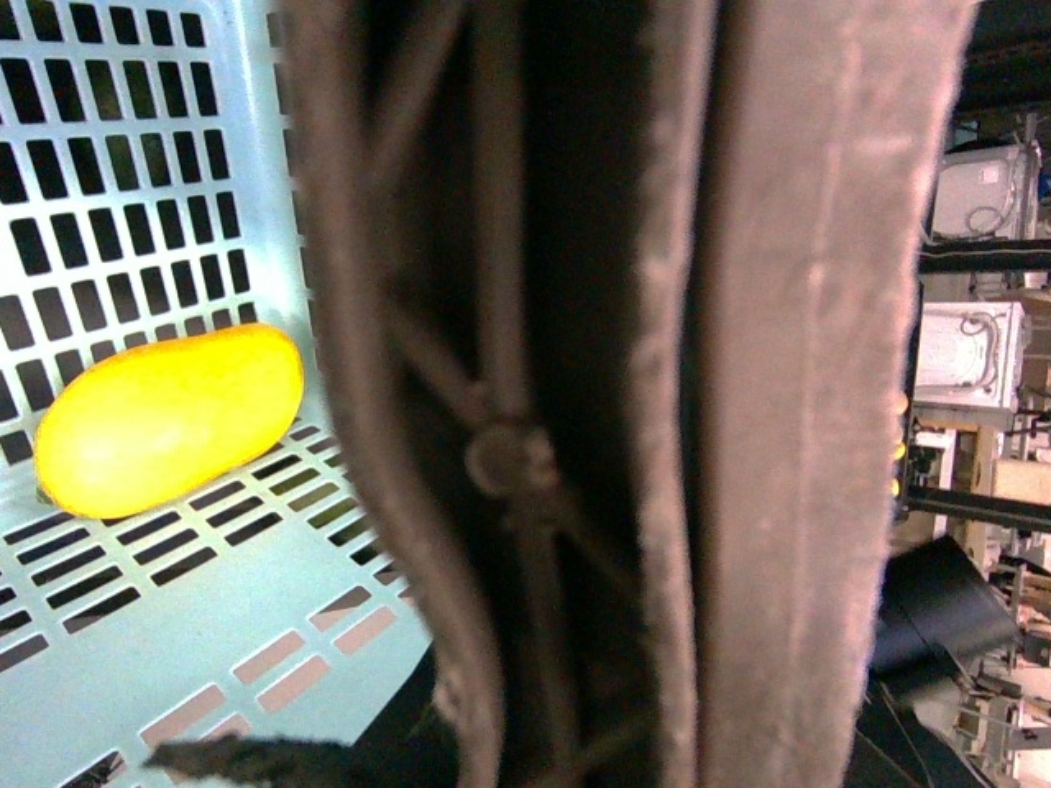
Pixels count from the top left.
Input: Could you tell me the width of the yellow mango at pixel (166, 419)? Measure in centimetres. A rough figure will do. Digits only.
Output: 6
Input: distance from camera to the yellow mango at pixel (166, 419)? Measure in centimetres. A rough figure will do. Digits only.
Output: 26
